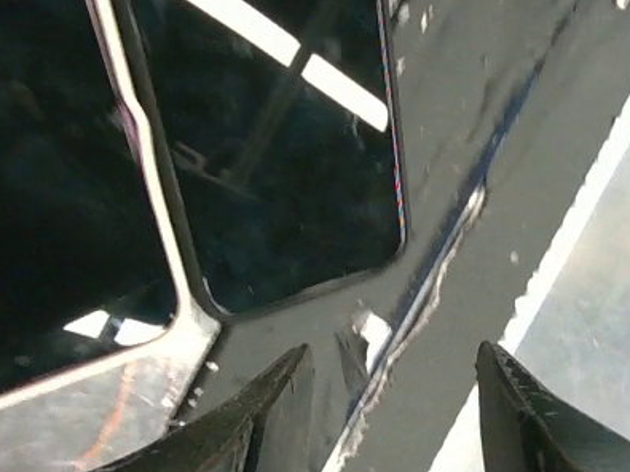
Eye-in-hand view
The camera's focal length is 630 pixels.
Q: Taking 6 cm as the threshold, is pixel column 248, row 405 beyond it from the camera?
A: yes
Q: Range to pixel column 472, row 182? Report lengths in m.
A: 0.232
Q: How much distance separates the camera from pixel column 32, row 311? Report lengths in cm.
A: 16.9
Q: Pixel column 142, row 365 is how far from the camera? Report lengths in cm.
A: 19.7
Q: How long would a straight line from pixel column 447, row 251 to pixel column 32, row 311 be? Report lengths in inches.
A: 5.5
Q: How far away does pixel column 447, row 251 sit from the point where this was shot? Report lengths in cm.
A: 23.4
